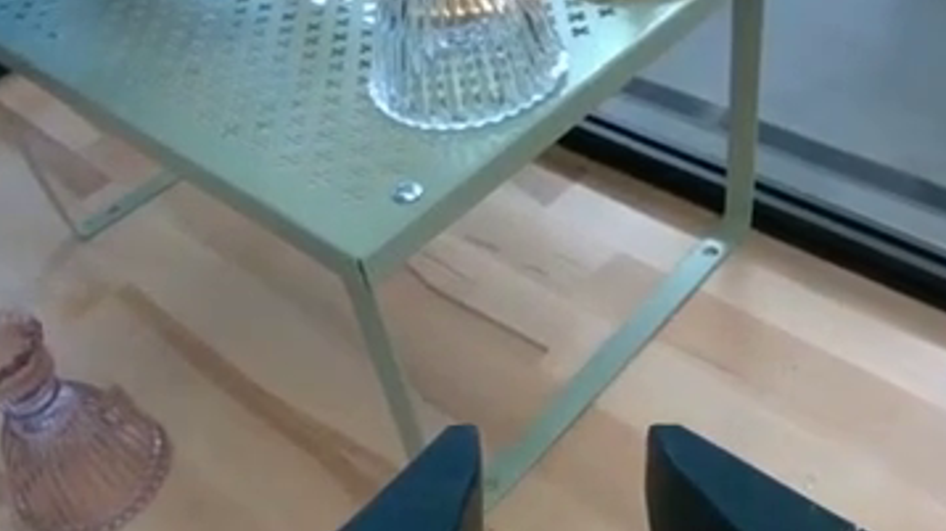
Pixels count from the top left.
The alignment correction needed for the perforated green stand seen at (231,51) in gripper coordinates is 11.6 cm to the left and 3.8 cm up.
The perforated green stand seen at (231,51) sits 28.0 cm from the gripper's fingertips.
